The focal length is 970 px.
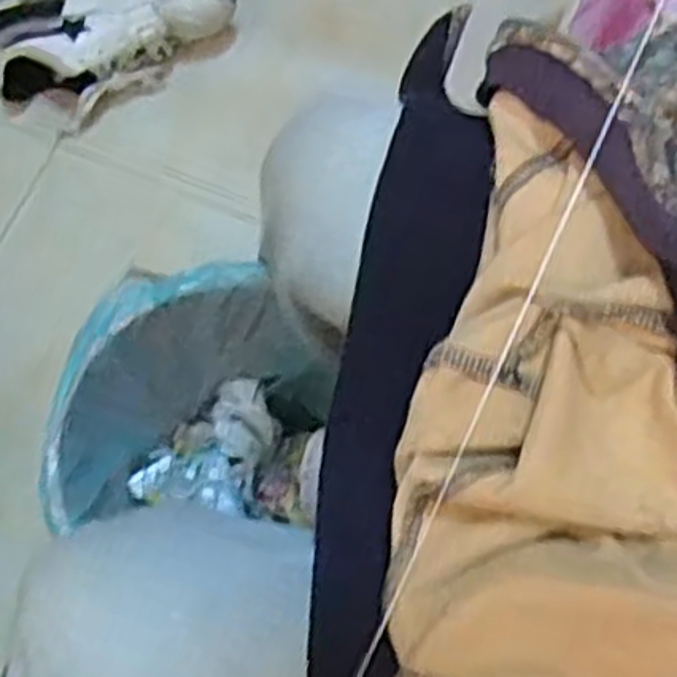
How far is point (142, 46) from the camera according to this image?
3.256 feet

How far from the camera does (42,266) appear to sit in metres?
1.031

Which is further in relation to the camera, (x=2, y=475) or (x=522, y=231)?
(x=2, y=475)

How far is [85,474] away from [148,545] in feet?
0.955

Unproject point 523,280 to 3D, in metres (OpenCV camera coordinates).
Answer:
(0.072, -0.023, 0.382)

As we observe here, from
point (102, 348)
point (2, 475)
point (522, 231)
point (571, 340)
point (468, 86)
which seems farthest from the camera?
point (468, 86)

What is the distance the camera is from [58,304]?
40.73 inches

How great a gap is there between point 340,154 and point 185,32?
62.8 cm

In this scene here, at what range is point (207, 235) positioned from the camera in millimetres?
1027

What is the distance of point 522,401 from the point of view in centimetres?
36.4

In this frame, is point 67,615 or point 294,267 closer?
point 67,615

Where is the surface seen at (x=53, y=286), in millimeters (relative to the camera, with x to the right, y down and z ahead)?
(-307, -56, 1034)

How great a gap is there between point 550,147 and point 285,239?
4.92 inches

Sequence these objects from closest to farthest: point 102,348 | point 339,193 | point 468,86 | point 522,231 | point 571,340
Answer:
point 571,340, point 522,231, point 339,193, point 102,348, point 468,86

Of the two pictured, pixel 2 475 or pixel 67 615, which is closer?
pixel 67 615

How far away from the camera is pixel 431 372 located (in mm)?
368

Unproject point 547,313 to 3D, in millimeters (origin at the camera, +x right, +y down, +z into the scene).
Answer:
(75, -9, 354)

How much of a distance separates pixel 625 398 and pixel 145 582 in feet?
0.674

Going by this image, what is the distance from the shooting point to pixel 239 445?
86.2 cm

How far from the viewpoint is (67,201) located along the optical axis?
3.384 ft

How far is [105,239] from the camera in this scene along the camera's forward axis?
3.402ft

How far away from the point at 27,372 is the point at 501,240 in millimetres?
736

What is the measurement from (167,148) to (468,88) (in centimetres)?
34.5
